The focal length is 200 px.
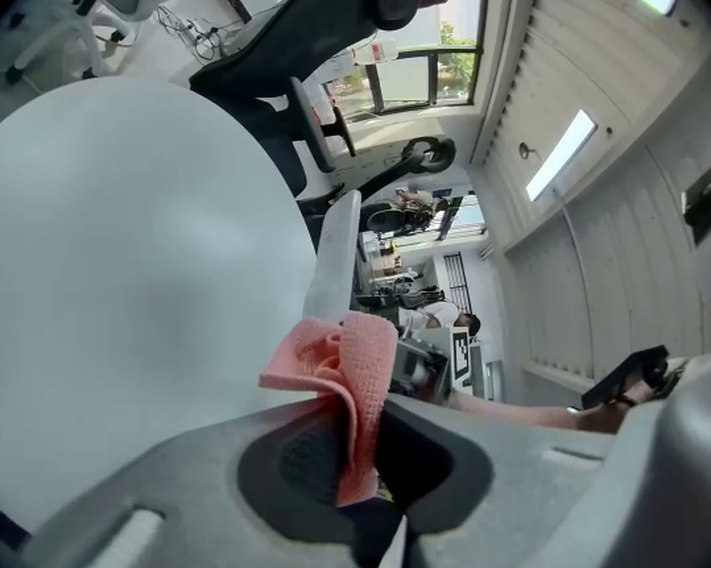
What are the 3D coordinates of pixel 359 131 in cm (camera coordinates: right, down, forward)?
(5.1, -245.0, 278.8)

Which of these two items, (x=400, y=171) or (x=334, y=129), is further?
(x=334, y=129)

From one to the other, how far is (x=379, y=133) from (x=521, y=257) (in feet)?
9.938

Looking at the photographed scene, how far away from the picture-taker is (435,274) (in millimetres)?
4269

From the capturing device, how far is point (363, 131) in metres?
2.775

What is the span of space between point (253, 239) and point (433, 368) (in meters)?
0.261

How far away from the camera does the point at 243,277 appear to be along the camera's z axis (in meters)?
0.216

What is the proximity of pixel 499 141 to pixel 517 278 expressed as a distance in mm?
2434

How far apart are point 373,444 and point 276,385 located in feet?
0.193

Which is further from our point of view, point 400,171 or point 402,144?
point 402,144

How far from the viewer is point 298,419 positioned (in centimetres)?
6.9

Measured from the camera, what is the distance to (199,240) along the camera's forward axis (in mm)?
164

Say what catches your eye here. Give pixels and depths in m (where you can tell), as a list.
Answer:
- remote [333, 261]
- cloth [340, 389]: 0.088 m

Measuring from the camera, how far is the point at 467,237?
13.587 feet

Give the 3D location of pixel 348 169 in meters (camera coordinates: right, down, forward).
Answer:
(-0.112, -1.869, 3.029)

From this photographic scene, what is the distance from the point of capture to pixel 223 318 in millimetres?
179

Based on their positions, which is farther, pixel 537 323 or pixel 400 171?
pixel 537 323

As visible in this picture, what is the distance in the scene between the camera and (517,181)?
245.0 cm
